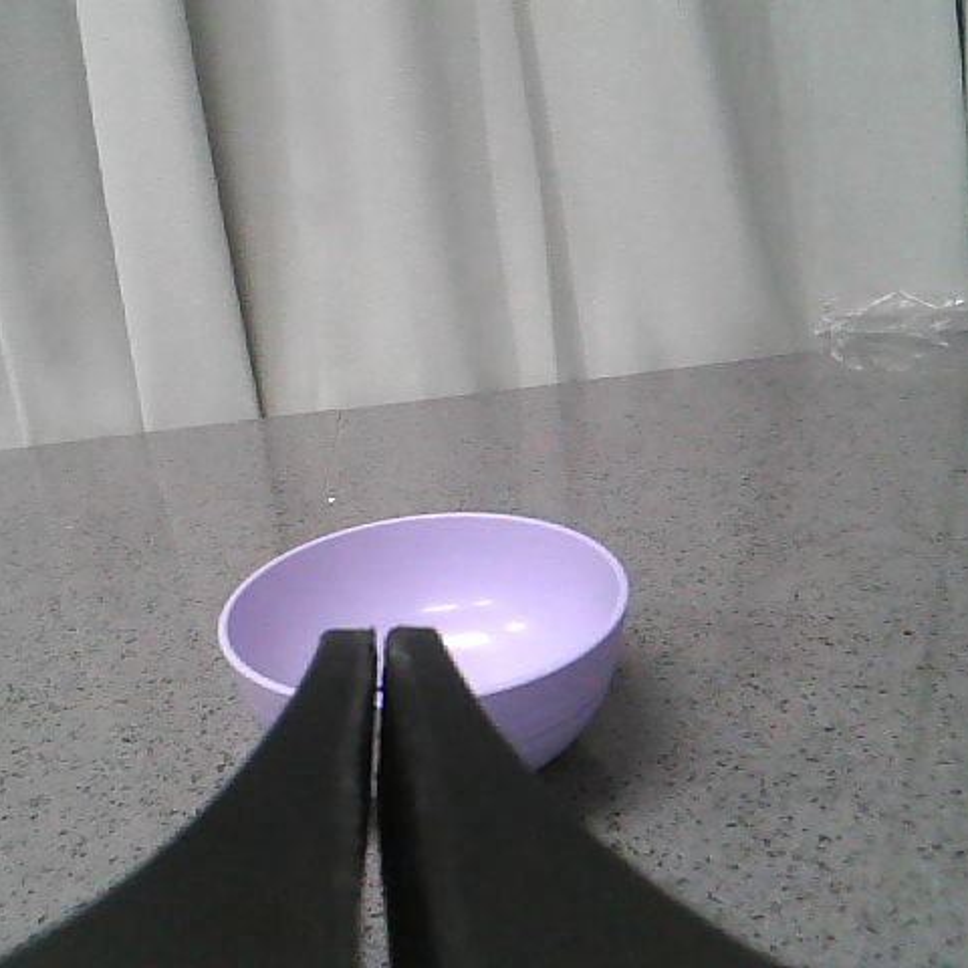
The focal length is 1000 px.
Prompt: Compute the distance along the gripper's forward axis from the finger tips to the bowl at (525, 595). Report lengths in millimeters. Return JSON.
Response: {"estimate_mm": 224}

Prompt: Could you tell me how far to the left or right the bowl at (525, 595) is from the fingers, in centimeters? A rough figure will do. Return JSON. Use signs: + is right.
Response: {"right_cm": 5}

